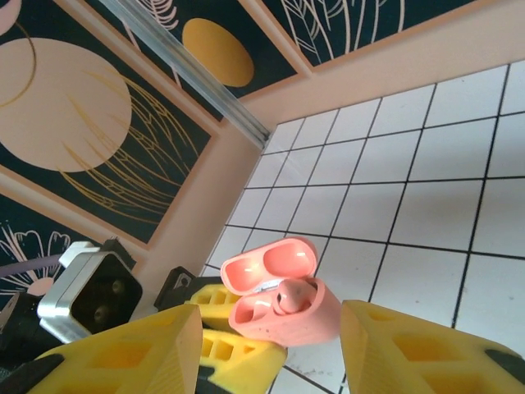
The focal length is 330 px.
**How much is the width of the tiny pink stemmed plastic earbud near (x=296, y=293)?**
1.8 centimetres

**Work out how far the salmon-pink charging case near (x=256, y=275) is from the camera's viewpoint.**
17.2 centimetres

**how far away is the tiny pink stemmed plastic earbud near (x=296, y=293) from the salmon-pink charging case near (x=256, y=275)**
3.3 centimetres

